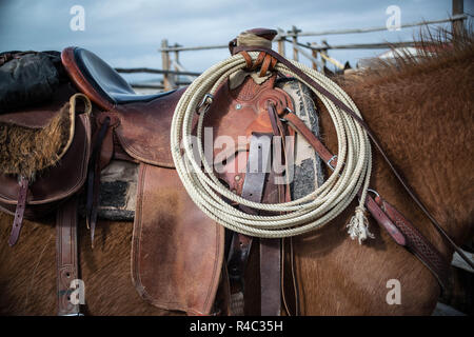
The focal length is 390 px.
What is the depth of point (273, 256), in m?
0.830
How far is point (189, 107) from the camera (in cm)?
86.2
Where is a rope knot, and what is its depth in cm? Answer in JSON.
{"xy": [359, 225], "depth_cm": 79.5}
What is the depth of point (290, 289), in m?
0.848
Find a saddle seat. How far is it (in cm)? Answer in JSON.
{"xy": [125, 107], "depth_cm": 93.6}
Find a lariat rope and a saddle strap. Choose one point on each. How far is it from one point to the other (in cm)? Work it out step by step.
Lariat rope: pixel (291, 210), depth: about 80.3 cm
Saddle strap: pixel (386, 214), depth: about 82.7 cm
Difference in the image plane: about 20.6 cm
Depth difference = 82.7 - 80.3 = 2.4 cm
Total distance = sqrt(difference in the image plane^2 + depth difference^2) = sqrt(20.6^2 + 2.4^2) = 20.7 cm
